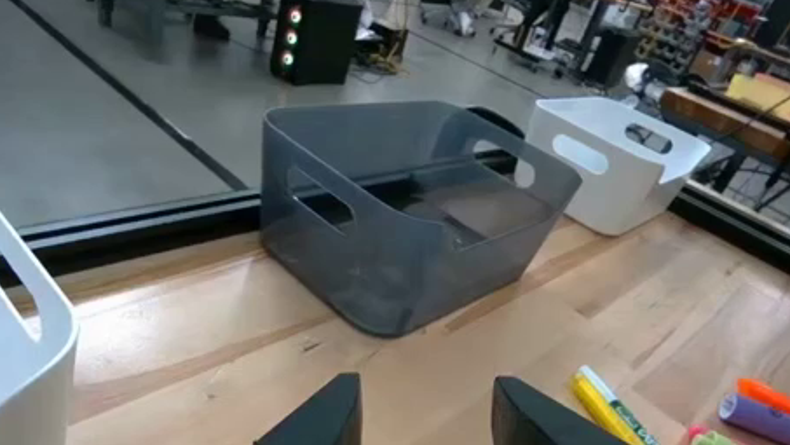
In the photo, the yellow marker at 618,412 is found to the right of the gripper.
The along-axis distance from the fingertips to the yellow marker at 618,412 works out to 0.179 meters.
